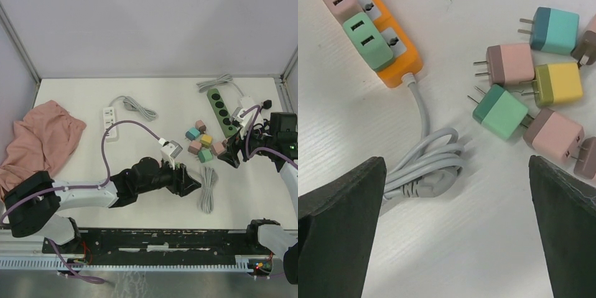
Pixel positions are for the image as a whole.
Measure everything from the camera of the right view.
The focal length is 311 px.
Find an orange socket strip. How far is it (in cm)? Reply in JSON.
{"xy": [400, 68], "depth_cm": 32.0}
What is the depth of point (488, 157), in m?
0.33
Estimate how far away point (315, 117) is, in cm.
34.7
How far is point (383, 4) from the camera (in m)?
0.33
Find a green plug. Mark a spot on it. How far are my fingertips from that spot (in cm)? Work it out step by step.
Where the fingertips would meet: pixel (455, 162), depth ≈ 15.0 cm
Green plug: pixel (368, 39), depth ≈ 28.1 cm
Forward = object depth - fingertip depth = 28.1 - 15.0 = 13.1 cm
Right of the fingertips ≈ -8.1 cm
Down from the fingertips ≈ -9.6 cm
Distance = √(forward² + right² + down²) = √(13.1² + (-8.1)² + (-9.6)²) = 18.1 cm
